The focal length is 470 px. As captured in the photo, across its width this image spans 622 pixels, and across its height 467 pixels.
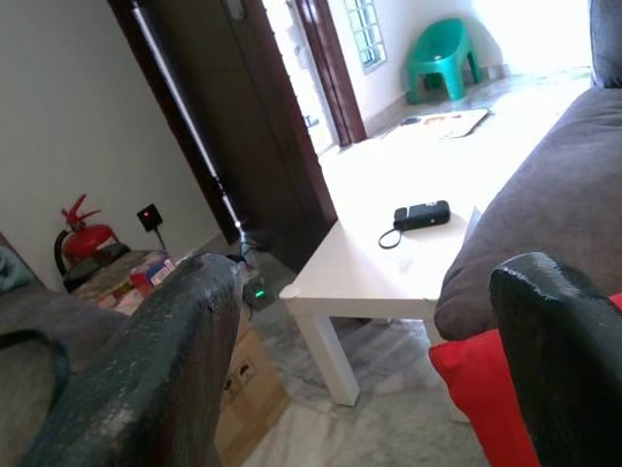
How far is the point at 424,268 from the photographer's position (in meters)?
0.87

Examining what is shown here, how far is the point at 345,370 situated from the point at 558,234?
2.291 ft

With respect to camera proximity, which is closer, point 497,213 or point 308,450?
point 497,213

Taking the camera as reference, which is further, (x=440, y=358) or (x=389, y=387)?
(x=389, y=387)

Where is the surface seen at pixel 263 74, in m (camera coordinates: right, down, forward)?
(-0.105, -0.359, 1.058)

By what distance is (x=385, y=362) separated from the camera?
115.7 cm

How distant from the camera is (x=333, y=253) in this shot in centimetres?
102.6

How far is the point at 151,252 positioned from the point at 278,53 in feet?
1.80

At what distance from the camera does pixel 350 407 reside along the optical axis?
107.8 centimetres

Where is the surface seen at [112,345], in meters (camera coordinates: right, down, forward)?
(-0.028, 0.016, 0.066)

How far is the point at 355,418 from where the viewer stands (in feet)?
3.44

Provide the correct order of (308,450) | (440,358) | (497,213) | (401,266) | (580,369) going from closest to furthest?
(580,369) → (440,358) → (497,213) → (401,266) → (308,450)

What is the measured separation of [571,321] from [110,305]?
104.0cm

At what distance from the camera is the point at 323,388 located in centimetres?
115.9

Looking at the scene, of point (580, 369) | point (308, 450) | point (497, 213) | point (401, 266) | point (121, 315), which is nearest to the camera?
point (580, 369)

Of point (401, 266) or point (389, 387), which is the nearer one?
point (401, 266)

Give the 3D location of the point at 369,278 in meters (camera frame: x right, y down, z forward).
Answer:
(0.116, 0.089, 0.900)

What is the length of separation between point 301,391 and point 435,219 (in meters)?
0.56

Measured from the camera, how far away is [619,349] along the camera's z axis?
61 millimetres

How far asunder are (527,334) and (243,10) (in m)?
1.05

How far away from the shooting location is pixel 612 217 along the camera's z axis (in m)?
0.45

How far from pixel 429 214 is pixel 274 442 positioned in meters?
0.63

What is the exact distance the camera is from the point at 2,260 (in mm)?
898
